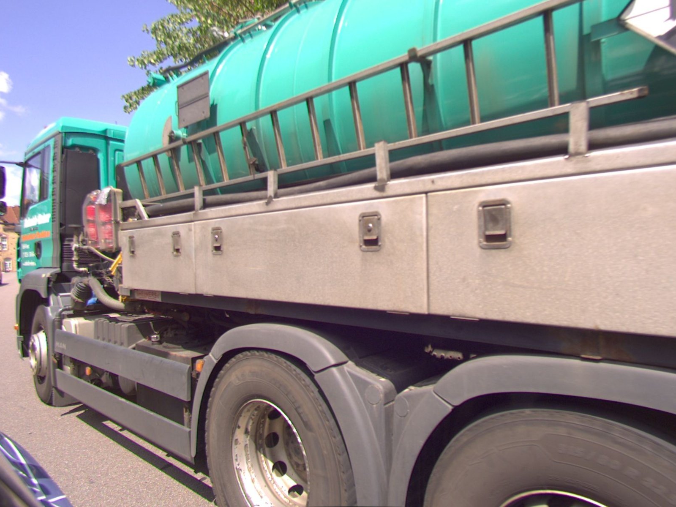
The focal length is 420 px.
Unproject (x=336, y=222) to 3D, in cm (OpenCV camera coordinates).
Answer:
(0, -13, 184)

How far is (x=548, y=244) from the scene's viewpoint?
1.08 meters

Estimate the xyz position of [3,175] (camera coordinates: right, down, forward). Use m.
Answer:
(-3.70, -0.85, 4.85)

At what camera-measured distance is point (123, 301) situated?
396 centimetres

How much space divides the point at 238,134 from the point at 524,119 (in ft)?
5.62

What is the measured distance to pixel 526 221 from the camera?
1.07 m

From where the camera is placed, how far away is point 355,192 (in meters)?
1.80

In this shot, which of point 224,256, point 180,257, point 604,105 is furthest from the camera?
point 180,257

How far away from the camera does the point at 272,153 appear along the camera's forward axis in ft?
8.16

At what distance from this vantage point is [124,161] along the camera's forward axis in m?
4.45

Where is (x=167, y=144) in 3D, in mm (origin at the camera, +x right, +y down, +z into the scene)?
(-1170, -732, 2953)

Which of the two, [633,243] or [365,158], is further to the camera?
[365,158]

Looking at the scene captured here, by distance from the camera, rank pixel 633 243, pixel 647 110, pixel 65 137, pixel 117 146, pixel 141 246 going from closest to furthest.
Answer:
pixel 633 243 → pixel 647 110 → pixel 141 246 → pixel 65 137 → pixel 117 146

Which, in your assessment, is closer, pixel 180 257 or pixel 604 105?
pixel 604 105

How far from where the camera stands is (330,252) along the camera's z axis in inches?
69.6

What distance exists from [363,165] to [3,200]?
4762mm

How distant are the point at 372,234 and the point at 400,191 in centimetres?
21

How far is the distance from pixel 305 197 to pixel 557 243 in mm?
1111

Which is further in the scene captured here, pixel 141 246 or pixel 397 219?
pixel 141 246

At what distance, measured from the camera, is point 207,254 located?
205cm

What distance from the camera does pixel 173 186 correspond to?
3082 millimetres

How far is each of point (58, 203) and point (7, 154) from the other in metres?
1.45

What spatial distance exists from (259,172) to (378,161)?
2.42 ft
